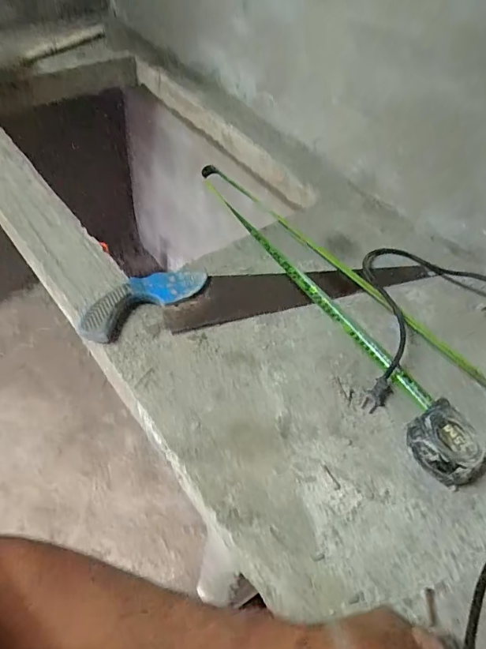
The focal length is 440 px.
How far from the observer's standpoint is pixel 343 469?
1.765ft

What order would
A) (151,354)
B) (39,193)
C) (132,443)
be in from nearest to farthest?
1. (151,354)
2. (39,193)
3. (132,443)

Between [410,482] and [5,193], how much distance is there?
853 millimetres

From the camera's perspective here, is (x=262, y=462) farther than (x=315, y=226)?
No

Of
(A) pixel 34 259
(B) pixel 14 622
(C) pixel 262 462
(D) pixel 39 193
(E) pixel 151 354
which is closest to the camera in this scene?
(B) pixel 14 622

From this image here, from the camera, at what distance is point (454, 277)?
0.762m

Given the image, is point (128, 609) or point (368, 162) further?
point (368, 162)

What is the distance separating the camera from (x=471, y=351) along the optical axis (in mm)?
693

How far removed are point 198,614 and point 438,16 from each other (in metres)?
0.897

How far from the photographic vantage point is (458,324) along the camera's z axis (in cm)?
71.1

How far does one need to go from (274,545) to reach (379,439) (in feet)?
0.623

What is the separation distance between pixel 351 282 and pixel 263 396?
0.266m

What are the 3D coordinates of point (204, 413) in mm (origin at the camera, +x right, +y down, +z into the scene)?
(-48, 112, 561)

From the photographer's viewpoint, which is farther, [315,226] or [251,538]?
[315,226]

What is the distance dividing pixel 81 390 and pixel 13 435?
32.6 cm

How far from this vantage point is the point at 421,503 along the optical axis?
524mm

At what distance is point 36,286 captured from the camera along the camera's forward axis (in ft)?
6.245

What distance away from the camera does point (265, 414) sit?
0.573 m

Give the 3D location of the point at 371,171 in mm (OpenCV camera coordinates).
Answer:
(279, -330, 960)

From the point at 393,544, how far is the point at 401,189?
77.9 cm

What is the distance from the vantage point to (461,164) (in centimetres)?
72.0

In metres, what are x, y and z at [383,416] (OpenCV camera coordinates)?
(0.185, 0.121, 0.587)

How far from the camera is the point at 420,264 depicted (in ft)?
2.645
